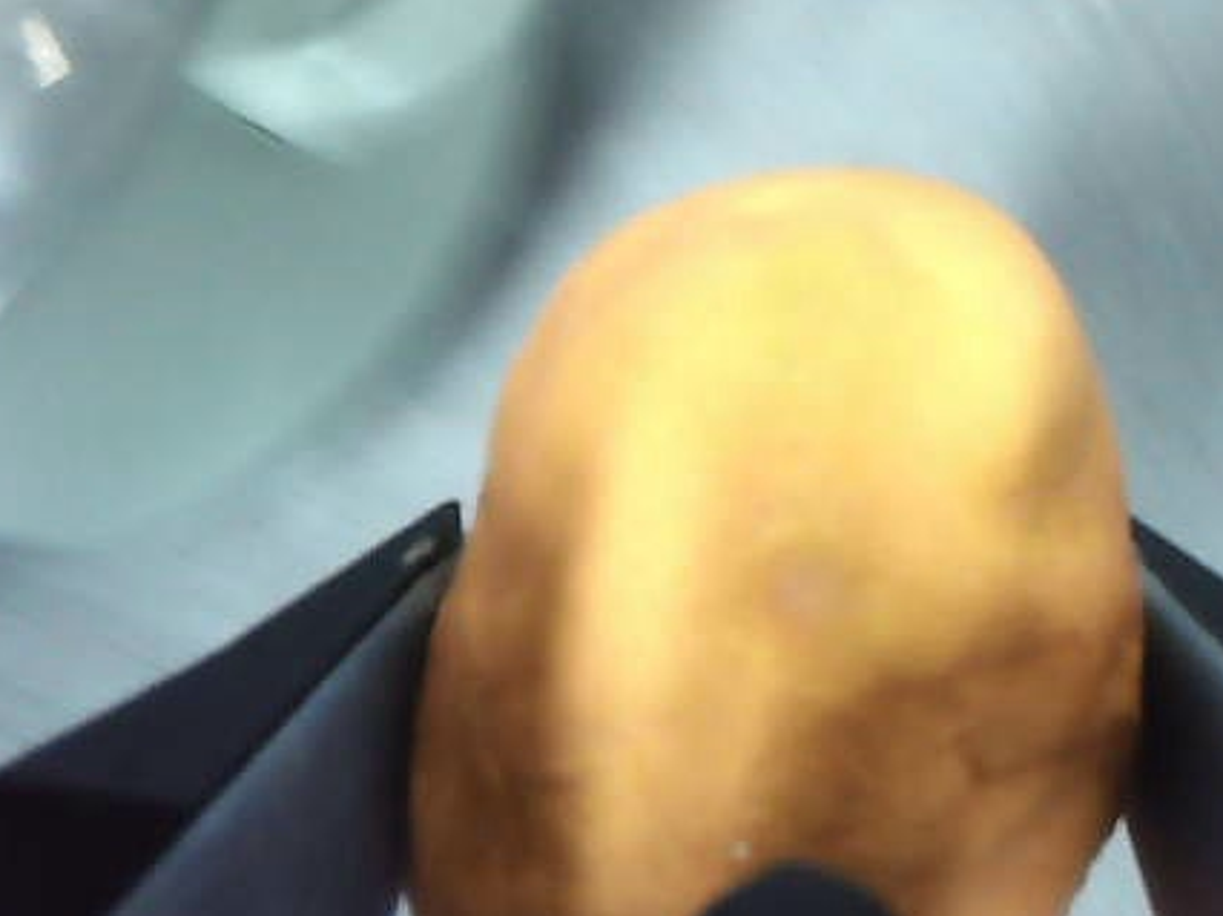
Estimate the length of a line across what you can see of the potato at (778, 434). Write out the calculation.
True size ≈ 5.3 cm
Edges: (778, 173), (778, 862)
Size in pixels = 862 - 173 = 689 px
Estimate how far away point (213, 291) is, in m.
0.205
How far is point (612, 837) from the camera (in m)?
0.082
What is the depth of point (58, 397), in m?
0.196
